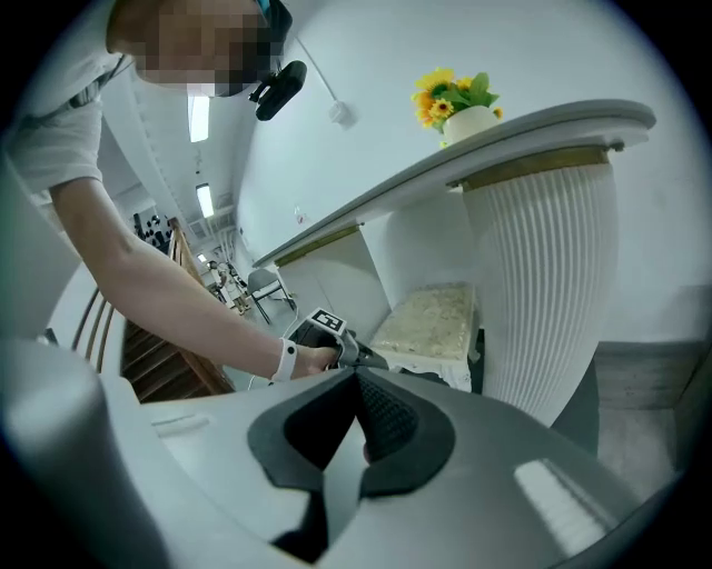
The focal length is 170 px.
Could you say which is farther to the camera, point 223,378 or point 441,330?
point 223,378

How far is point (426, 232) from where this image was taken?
27.90 inches

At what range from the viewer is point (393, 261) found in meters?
0.925

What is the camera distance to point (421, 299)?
551mm

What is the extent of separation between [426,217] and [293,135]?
114.2 centimetres

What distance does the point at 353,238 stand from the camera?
0.610m

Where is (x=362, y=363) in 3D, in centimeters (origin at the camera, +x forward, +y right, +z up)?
(28.8, 1.1, -14.5)

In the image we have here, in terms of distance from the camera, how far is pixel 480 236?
0.247 m

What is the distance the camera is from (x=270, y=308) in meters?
3.112

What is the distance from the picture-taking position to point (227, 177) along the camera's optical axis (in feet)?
7.750

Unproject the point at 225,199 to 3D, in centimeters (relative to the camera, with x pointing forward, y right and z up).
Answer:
(298.4, -292.8, 190.3)

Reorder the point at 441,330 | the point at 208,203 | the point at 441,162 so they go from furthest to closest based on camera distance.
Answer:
the point at 208,203 > the point at 441,330 > the point at 441,162

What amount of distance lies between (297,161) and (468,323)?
143.3 cm

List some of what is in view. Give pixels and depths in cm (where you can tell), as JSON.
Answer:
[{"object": "tabletop", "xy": [500, 139]}, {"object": "stool", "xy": [428, 320], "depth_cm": 44.4}]

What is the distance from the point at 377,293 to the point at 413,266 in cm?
28.9

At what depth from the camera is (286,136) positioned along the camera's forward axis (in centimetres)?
99.9

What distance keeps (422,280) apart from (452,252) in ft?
0.744

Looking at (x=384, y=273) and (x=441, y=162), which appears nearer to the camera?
(x=441, y=162)
